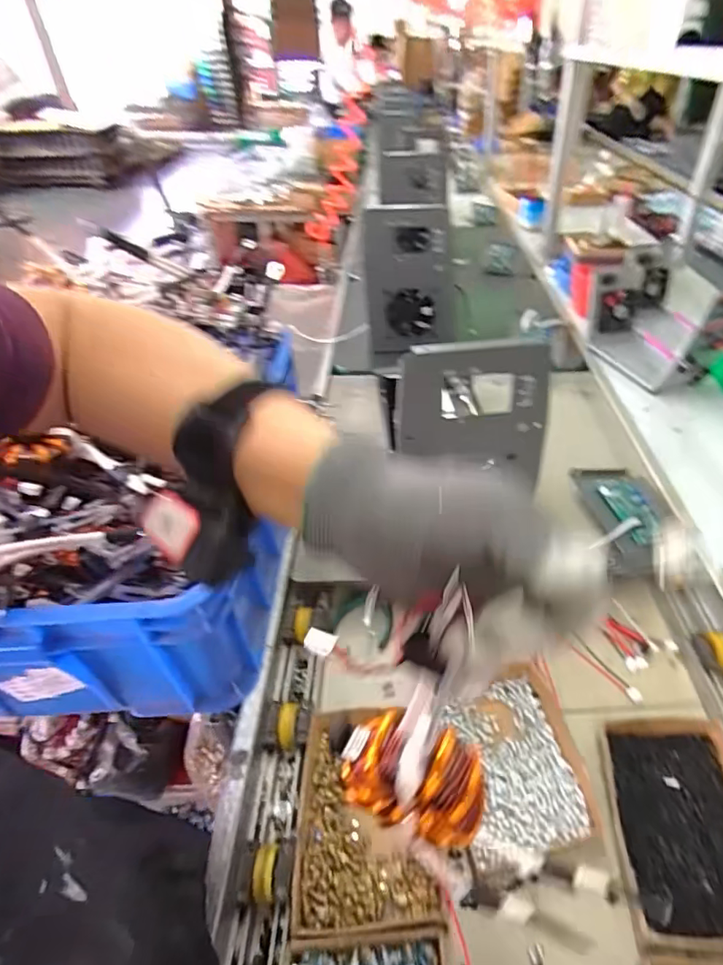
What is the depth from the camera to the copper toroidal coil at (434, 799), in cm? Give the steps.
Edge pixels: (342, 748), (485, 806)
Actual span parallel to the image plane ≈ 9.3 cm
Span in pixels = √((485 - 342)² + (806 - 748)²) = 154 px
Focal length ≈ 520 px
Distance = focal length × actual span / span in pixels = 520 × 9.3 / 154 = 31.4 cm
